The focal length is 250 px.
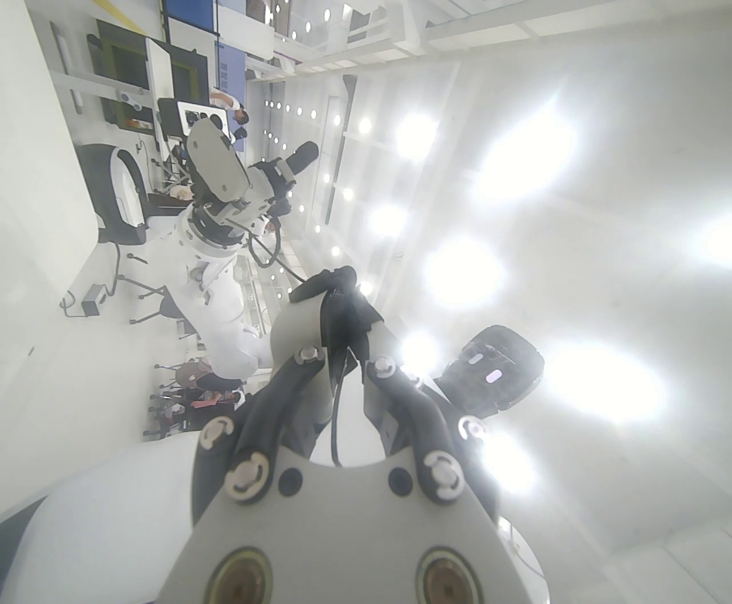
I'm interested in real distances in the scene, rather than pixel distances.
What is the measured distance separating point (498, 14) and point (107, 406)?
6.13m

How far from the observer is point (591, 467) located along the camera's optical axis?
9.006 ft

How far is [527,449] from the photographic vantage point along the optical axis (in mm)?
3208

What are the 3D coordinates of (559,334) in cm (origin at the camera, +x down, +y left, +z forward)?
(39.3, -237.4, 291.9)

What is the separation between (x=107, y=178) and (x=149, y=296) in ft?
6.19

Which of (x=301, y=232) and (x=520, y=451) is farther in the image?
(x=301, y=232)

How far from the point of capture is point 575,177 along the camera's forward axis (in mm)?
2762

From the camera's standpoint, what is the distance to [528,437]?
319.3cm

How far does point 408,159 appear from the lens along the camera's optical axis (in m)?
4.41

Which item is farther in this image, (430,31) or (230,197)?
(430,31)

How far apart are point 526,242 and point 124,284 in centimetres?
449.1

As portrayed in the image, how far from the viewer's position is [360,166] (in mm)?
5261

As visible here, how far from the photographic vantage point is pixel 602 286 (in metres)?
2.62

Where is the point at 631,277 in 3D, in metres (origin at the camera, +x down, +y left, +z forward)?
(-0.219, -2.684, 2.449)

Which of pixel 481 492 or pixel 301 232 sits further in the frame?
pixel 301 232

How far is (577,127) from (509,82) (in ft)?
3.78

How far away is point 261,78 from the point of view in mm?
6130

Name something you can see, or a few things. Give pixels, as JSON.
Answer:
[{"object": "tie", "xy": [335, 401]}]
